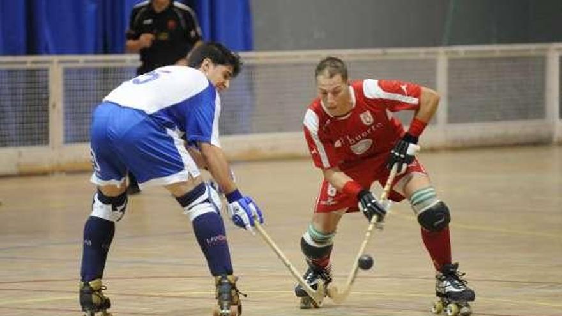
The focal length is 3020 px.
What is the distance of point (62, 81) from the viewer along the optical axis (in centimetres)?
3312

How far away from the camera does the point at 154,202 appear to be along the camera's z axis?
28656 mm

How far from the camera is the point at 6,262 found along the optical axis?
2105 cm

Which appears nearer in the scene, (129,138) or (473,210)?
(129,138)

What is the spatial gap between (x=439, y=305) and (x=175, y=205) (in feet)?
39.2

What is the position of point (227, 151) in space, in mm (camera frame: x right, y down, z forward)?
(-634, -75, 35500)

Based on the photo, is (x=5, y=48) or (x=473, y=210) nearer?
(x=473, y=210)

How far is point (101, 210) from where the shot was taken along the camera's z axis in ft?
52.6

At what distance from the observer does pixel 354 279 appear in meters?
16.8

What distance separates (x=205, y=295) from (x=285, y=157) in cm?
1904

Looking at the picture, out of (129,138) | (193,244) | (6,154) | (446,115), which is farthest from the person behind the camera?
(446,115)

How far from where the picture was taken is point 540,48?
132 feet

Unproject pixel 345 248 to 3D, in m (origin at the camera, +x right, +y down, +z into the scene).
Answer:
(0.47, 0.67, 22.23)

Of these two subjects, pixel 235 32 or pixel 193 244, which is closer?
pixel 193 244

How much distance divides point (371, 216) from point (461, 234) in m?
7.42

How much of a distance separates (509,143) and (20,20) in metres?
8.93

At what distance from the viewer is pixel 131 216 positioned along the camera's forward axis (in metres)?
26.5

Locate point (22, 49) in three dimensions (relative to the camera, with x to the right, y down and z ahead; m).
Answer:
(-2.89, -1.21, 33.75)

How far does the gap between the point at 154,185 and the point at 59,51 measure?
19001mm

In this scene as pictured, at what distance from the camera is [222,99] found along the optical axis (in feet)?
115

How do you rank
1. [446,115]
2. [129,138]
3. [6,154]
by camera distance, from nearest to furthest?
[129,138], [6,154], [446,115]

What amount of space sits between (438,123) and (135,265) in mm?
18629

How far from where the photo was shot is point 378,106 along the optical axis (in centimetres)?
1684
